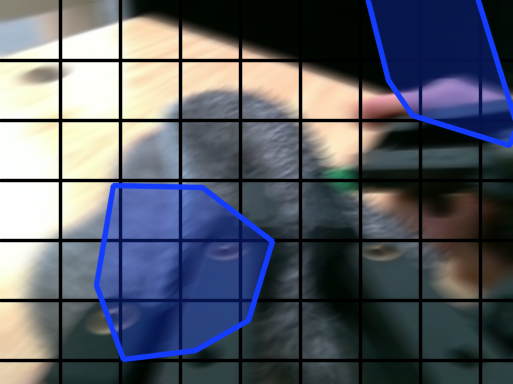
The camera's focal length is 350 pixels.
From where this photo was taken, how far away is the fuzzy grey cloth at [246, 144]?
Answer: 108 millimetres
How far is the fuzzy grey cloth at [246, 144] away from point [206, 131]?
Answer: 19 millimetres
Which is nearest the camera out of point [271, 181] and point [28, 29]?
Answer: point [271, 181]
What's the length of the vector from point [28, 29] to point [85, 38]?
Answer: 1250 millimetres
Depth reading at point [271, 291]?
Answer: 79 millimetres
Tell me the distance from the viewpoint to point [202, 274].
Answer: 66 millimetres
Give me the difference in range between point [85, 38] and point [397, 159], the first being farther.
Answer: 370 millimetres
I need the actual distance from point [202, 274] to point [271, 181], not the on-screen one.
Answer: 39 millimetres
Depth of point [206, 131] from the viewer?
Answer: 119 millimetres
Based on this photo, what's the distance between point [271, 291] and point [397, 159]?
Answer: 97 millimetres
